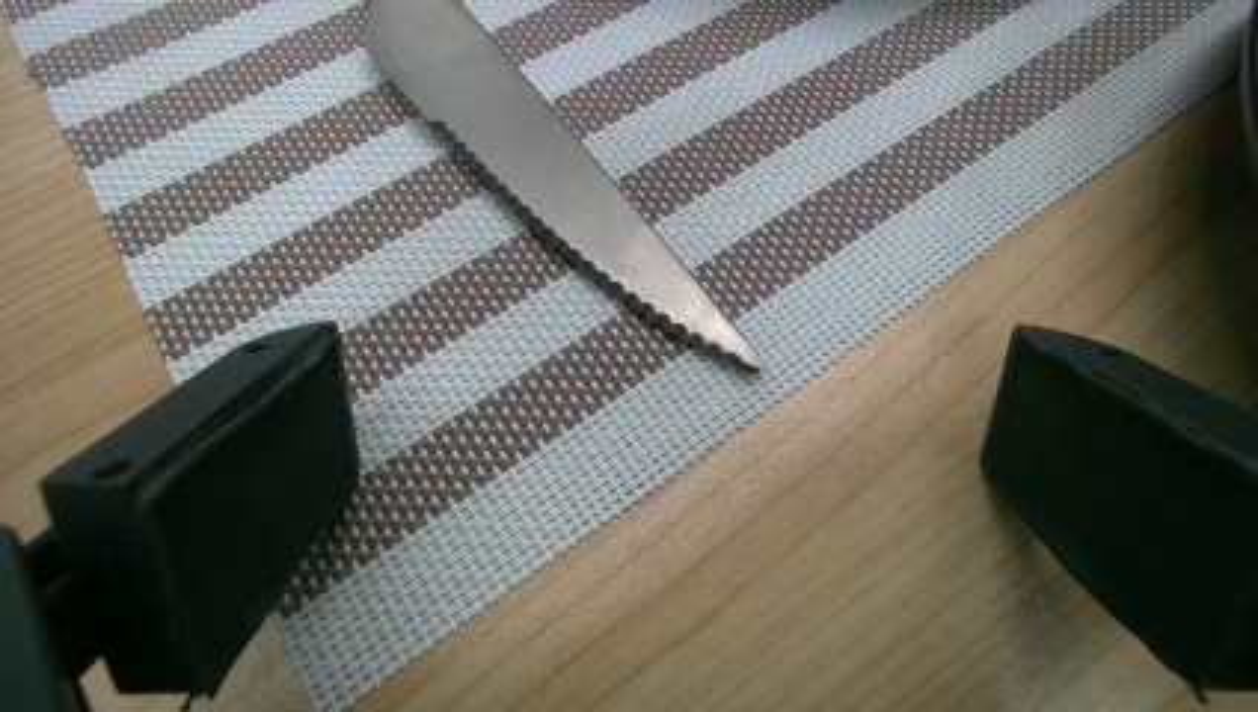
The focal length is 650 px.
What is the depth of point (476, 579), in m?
0.089
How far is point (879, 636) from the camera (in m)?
0.087
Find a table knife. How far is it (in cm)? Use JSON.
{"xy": [565, 194], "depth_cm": 11.4}
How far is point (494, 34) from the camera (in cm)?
13.0
